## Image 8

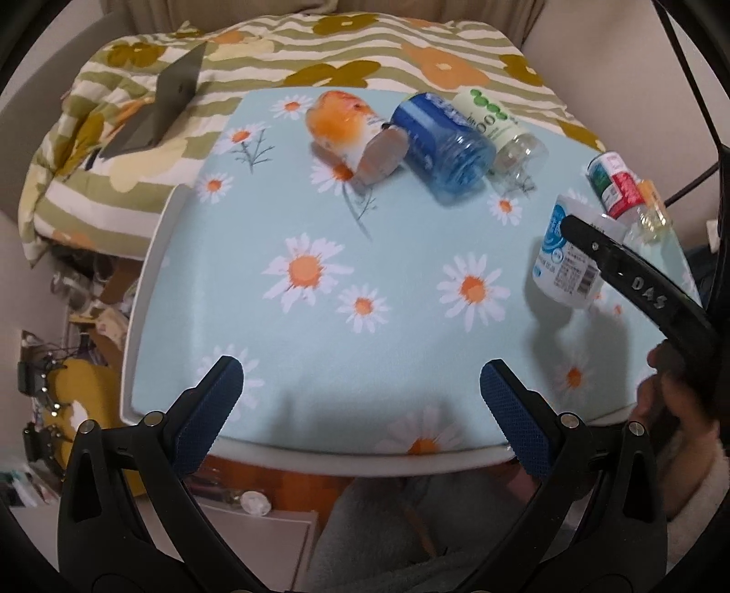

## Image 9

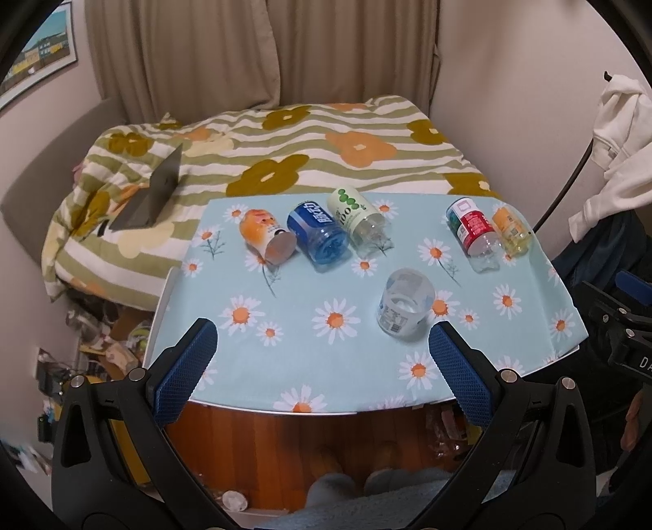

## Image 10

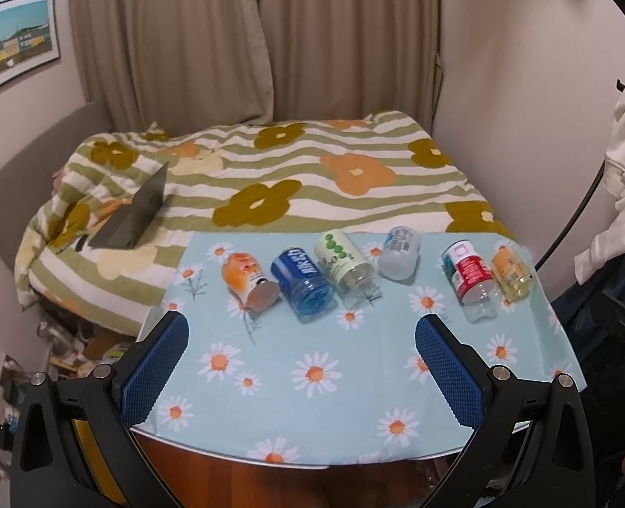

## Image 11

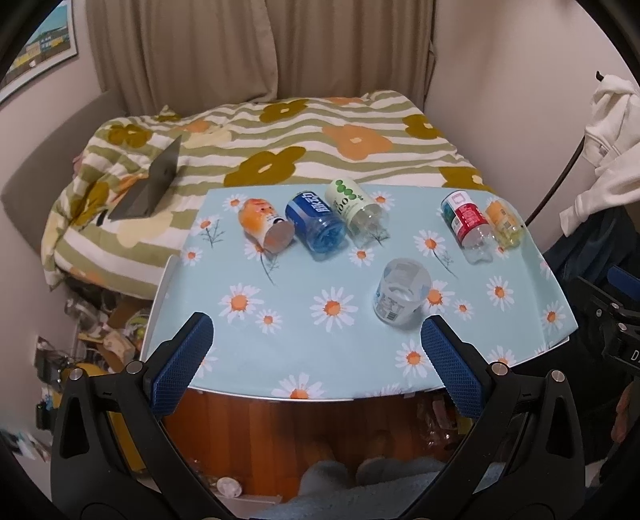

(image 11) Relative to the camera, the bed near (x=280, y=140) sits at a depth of 94.4 cm.
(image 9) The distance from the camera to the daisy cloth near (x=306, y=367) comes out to 29.0 cm.
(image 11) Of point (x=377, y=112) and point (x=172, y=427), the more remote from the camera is point (x=377, y=112).
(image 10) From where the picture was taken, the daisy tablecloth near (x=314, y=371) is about 33.8 cm away.
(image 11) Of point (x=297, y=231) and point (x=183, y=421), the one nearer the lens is point (x=297, y=231).
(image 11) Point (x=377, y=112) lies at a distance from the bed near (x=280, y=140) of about 60.1 cm.
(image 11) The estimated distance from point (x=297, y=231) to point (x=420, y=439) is 100.0 cm.
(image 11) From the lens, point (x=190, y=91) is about 124.2 cm away.
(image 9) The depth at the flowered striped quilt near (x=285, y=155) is 91.6 cm.
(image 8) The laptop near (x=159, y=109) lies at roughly 43.5 cm from the camera.
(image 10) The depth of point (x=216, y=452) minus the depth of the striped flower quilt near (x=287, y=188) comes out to -64.3 cm.
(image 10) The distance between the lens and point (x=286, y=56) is 119.7 cm.
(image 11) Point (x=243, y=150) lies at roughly 95.7 cm from the camera.
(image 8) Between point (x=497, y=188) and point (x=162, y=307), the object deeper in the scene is point (x=497, y=188).
